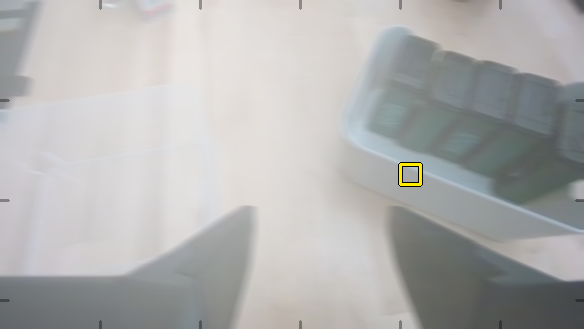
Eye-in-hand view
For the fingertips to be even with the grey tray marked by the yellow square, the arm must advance 111 mm.
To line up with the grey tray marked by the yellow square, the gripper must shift right.
